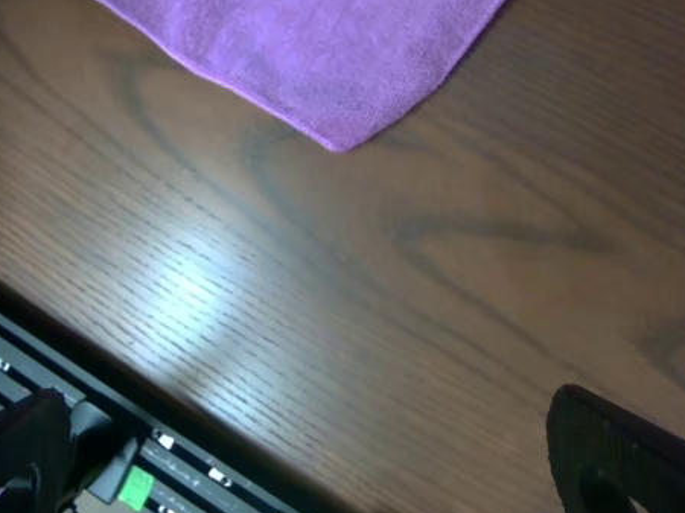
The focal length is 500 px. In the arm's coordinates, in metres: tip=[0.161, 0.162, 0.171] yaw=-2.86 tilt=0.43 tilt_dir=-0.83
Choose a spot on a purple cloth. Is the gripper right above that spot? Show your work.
Purple cloth: at (334, 46)
Going straight down, the gripper lands at: (370, 293)
Offset right in the picture ≈ -0.020 m
Offset up in the picture ≈ 0.136 m
Picture right, in the arm's axes = (cos(yaw), sin(yaw)) = (cos(-2.86), sin(-2.86)) = (-0.961, -0.278)
Picture up, in the arm's axes = (-sin(yaw), cos(yaw)) = (0.278, -0.961)
Move = offset right * picture right + offset up * picture up = -0.020 * (-0.961, -0.278) + 0.136 * (0.278, -0.961) = (0.057, -0.125) m
New position = tip + move = (0.161, 0.162) + (0.057, -0.125) = (0.218, 0.037) m
Length of the move = sqrt(0.057^2 + (-0.125)^2) = 0.137 m
Lined up (within 0.02 m)? 0.137 >= 0.02, so no
